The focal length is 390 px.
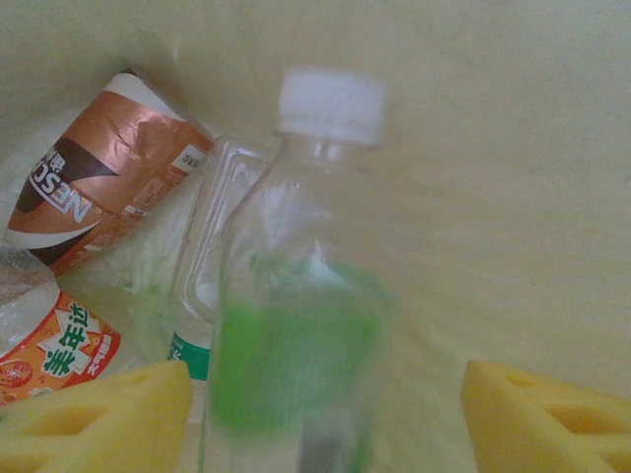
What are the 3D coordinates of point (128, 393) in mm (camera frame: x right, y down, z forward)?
(-36, 30, 72)

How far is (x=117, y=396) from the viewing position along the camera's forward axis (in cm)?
7.1

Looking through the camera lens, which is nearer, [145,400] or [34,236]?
[145,400]

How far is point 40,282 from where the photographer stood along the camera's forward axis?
185 millimetres

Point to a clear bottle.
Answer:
(203, 267)

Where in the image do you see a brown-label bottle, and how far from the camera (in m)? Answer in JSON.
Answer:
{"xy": [94, 188], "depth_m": 0.191}

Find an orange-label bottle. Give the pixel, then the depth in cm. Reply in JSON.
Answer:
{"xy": [49, 355], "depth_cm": 17.4}

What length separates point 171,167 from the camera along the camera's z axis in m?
0.206

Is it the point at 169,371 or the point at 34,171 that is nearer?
the point at 169,371

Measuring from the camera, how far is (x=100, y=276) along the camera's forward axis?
24.3cm

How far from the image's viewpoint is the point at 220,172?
216 millimetres

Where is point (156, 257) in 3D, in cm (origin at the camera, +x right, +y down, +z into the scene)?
(-10.4, 1.3, 24.5)

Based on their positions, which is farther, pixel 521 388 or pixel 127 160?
pixel 127 160

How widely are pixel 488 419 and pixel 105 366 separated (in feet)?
0.623

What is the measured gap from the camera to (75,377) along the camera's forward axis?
18.2 cm

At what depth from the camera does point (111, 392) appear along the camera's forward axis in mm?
73

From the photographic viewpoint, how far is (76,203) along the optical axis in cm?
19.2

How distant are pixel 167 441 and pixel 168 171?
0.508 feet

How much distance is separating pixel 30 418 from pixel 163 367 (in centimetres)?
2.4

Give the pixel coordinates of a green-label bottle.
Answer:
(296,306)

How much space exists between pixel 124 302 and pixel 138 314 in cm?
1.2
